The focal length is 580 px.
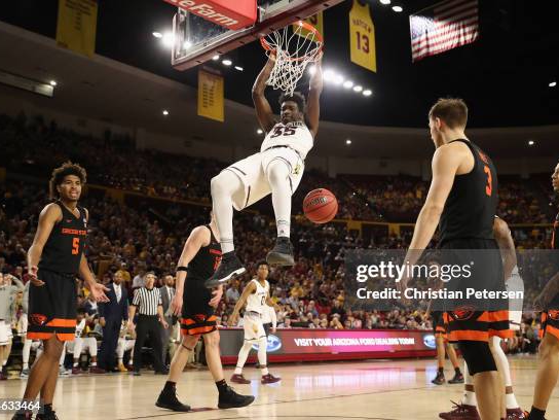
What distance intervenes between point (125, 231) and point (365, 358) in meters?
9.24

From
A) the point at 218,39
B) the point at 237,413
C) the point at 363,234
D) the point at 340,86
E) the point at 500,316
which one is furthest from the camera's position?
the point at 363,234

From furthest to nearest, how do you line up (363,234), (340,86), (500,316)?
(363,234) → (340,86) → (500,316)

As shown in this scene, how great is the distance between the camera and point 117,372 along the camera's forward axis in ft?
39.0

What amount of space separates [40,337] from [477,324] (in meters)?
3.45

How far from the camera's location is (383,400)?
680 centimetres

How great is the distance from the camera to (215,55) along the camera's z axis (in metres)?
7.14

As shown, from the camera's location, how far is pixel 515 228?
30.1m

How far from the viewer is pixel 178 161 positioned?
2834cm

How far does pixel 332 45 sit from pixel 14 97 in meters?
13.6

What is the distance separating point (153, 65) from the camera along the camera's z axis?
21178mm

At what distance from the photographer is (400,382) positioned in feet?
30.7

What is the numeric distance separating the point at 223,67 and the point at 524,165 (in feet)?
69.9

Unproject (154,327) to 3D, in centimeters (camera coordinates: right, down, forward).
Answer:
(-248, 234, 1149)

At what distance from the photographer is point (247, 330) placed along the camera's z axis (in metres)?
10.4

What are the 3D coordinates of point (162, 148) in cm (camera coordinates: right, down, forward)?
(-583, -306, 2890)

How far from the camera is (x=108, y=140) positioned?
26.7 meters

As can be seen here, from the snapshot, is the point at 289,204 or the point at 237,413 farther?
the point at 237,413

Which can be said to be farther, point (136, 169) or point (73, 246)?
point (136, 169)

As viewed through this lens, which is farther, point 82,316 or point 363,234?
point 363,234

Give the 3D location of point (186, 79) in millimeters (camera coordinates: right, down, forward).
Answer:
(-3568, -4989, 22178)

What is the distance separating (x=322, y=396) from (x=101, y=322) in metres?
6.11

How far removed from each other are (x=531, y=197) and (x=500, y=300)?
31.0m
